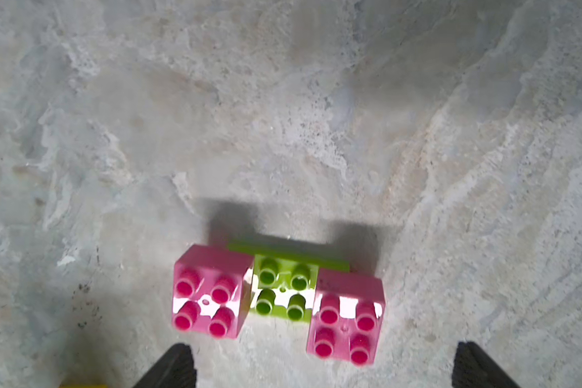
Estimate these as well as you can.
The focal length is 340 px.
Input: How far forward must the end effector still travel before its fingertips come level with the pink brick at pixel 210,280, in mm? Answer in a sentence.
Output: The approach depth from the fingertips to the pink brick at pixel 210,280 is about 53 mm.
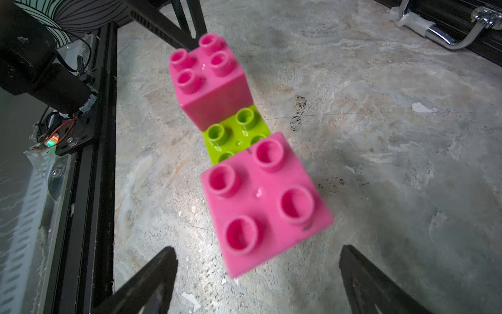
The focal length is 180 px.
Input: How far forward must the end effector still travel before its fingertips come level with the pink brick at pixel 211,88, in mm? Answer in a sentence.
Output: The approach depth from the fingertips to the pink brick at pixel 211,88 is about 20 mm.
